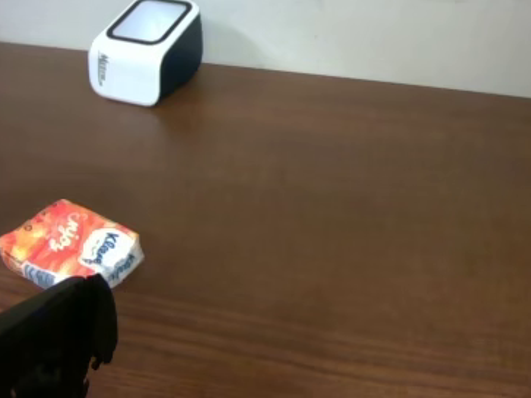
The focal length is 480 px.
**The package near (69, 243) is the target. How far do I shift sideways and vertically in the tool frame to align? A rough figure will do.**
left: 0.17 m, down: 0.12 m

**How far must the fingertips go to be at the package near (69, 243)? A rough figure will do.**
~0.26 m

